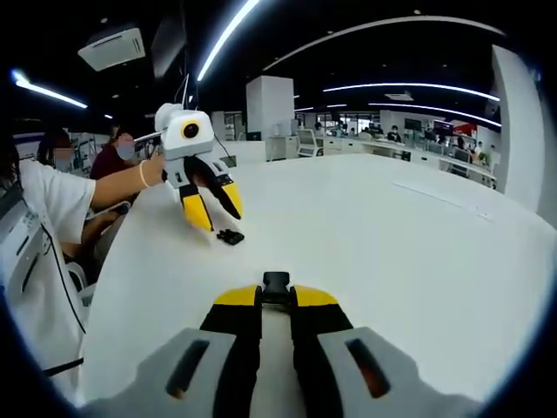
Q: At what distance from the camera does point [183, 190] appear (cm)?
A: 21.1 cm.
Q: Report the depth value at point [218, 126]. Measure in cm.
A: 497.6 cm.
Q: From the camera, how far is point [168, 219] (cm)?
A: 27.0 cm.
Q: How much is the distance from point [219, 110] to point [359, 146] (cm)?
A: 432.1 cm.
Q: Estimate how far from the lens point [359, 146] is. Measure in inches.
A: 101.2 in.
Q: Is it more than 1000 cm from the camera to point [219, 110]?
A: Nope.
